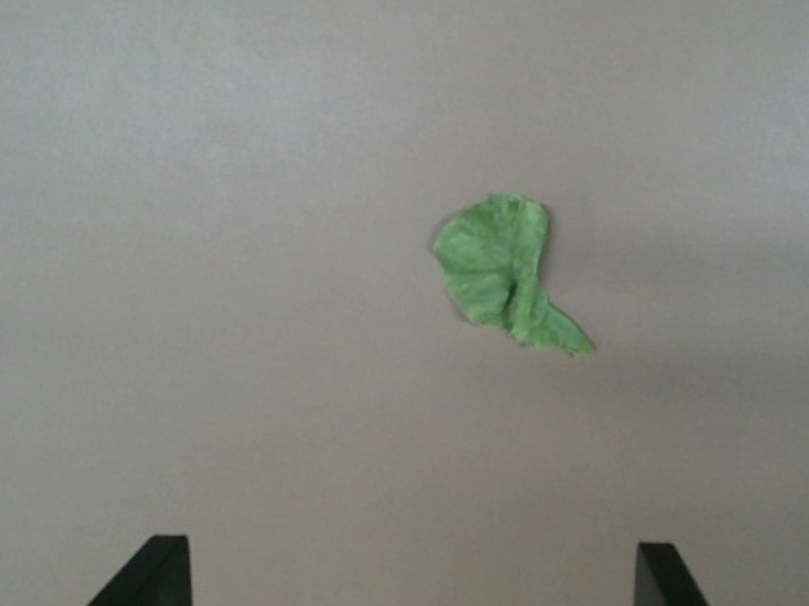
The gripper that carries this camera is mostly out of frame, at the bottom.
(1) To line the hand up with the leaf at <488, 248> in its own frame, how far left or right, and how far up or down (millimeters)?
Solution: Right by 30 mm, up by 61 mm
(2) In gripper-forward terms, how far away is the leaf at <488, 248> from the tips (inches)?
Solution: Roughly 17.0 in
